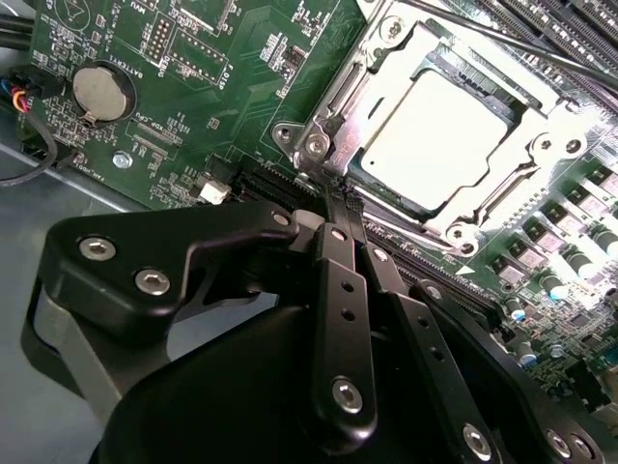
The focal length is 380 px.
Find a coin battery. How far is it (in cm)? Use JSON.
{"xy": [101, 94], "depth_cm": 14.0}
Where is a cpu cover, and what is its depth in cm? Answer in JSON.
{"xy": [541, 145], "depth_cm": 13.9}
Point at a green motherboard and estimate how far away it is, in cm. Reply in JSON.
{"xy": [194, 58], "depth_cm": 13.7}
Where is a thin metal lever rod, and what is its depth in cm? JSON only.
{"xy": [512, 40], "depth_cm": 12.5}
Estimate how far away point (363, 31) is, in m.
0.125
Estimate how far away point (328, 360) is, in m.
0.068
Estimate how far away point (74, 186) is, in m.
0.160
